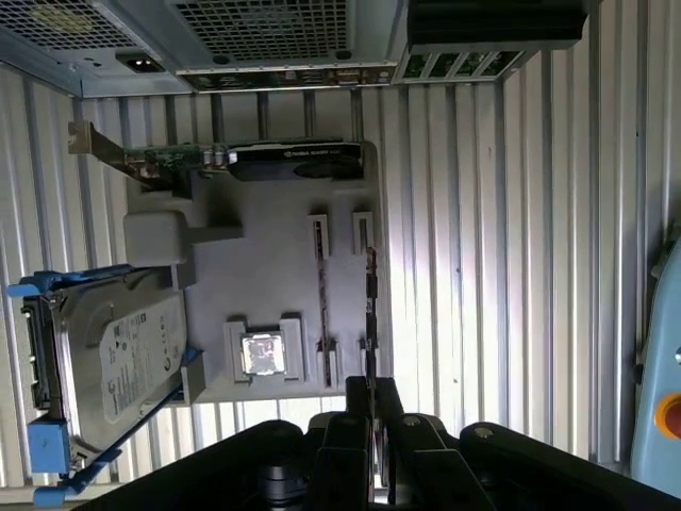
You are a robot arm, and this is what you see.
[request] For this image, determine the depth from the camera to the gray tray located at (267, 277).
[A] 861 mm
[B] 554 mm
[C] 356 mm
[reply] C
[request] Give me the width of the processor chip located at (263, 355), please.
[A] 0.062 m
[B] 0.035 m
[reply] B
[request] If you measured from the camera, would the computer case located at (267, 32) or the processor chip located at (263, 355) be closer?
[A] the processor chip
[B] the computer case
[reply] B
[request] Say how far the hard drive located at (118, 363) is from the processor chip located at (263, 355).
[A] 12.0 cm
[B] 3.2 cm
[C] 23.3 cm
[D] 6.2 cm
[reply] A
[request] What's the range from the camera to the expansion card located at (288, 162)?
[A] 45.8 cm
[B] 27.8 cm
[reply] B
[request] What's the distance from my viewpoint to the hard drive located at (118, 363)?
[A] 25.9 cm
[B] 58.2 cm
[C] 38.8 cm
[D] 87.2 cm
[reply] A
